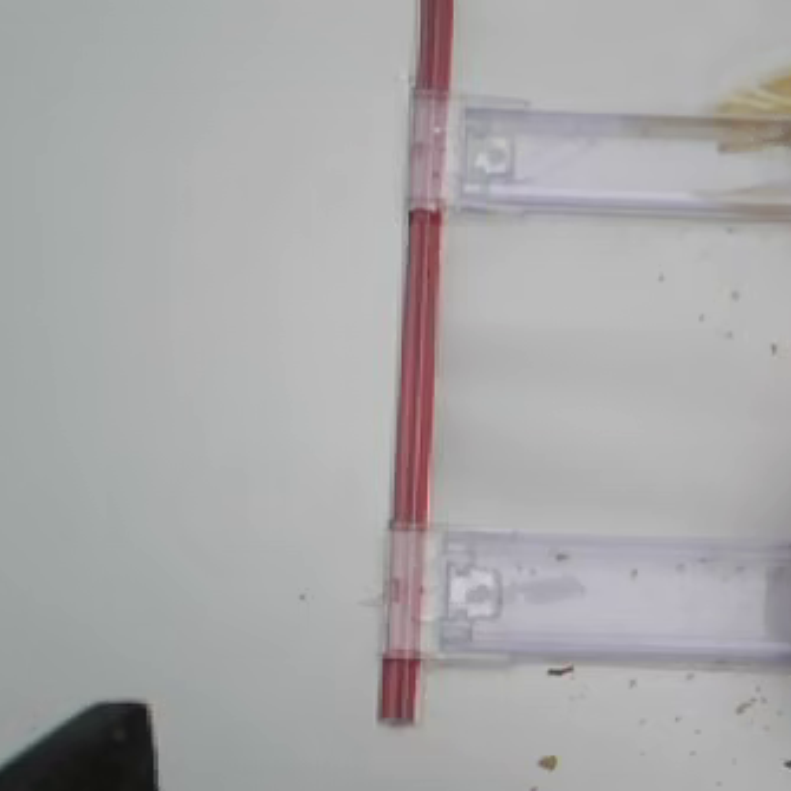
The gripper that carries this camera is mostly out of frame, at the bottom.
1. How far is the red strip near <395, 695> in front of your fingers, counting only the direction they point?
Approximately 177 millimeters.
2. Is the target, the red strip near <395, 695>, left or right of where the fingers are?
For the red strip near <395, 695>, it's left.
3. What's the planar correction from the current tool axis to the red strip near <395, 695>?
Move 36 millimeters to the left and 94 millimeters down.
